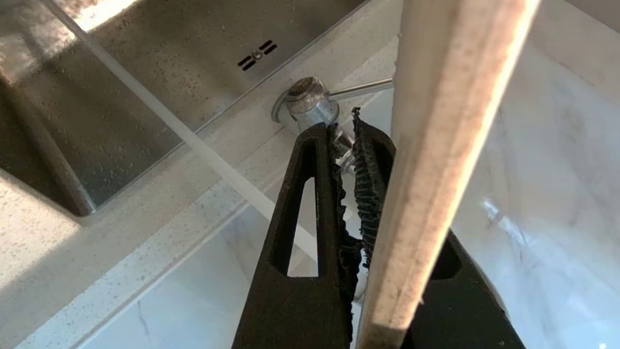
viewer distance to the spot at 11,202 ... 34.5 cm
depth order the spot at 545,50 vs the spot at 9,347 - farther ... The spot at 545,50
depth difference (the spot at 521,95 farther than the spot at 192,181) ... 8.0 cm
